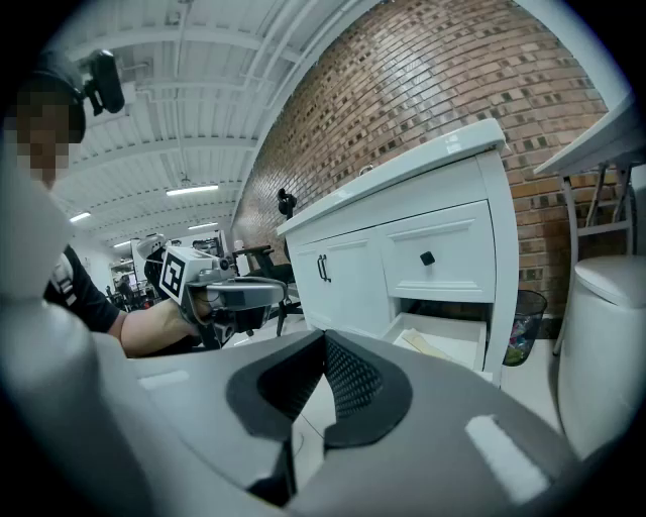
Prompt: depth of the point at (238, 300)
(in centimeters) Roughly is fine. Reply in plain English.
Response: The depth is 17 centimetres.

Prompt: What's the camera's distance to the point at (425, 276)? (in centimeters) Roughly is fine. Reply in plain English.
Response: That's 35 centimetres.

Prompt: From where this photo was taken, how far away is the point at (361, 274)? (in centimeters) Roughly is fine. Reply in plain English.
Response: The point at (361, 274) sits about 52 centimetres away.

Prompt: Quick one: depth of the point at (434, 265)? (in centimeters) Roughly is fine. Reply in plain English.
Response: Close to 32 centimetres.

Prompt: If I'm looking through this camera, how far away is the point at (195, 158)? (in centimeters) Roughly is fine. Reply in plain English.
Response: 216 centimetres or so.

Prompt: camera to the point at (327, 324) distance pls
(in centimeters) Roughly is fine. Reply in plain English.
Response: 78 centimetres or so.

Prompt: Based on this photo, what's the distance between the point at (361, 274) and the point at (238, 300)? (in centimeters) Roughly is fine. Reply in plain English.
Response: Roughly 42 centimetres in a straight line.

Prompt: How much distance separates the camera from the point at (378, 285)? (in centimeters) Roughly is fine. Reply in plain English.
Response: Roughly 47 centimetres.

